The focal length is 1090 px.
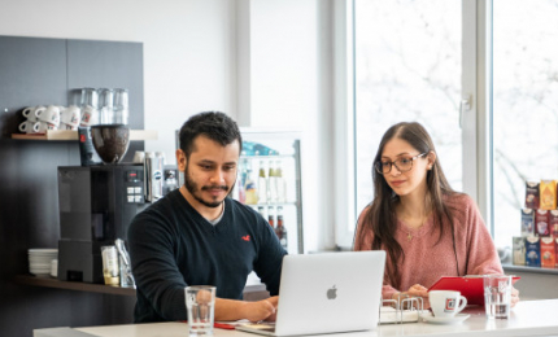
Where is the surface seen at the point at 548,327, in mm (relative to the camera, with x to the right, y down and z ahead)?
(730, 432, 2925)

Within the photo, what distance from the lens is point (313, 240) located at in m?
5.19

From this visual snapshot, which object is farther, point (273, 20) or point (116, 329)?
point (273, 20)

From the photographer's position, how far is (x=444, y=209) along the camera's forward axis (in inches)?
142

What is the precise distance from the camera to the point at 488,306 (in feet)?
10.2

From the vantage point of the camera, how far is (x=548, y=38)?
473cm

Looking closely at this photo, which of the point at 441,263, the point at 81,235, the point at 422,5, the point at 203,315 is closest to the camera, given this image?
the point at 203,315

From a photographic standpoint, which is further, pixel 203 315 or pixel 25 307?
pixel 25 307

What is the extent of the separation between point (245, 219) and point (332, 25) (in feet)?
7.14

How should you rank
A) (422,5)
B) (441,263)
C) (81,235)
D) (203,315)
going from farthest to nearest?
(422,5), (81,235), (441,263), (203,315)

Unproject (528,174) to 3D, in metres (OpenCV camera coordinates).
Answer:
(1.11, 0.03, 4.82)

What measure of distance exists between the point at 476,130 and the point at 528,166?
30cm

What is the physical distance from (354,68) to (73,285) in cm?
190

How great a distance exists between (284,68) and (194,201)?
78.6 inches

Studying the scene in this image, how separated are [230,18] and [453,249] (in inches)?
81.0

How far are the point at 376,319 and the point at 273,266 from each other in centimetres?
74

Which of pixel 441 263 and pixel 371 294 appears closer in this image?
pixel 371 294

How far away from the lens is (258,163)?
4936mm

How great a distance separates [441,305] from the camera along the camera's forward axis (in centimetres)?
299

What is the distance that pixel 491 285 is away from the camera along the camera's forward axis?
309 cm

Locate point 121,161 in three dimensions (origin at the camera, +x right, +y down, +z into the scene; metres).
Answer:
(-0.67, -0.03, 4.74)

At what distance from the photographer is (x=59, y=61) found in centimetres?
463

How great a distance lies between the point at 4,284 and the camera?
14.8ft
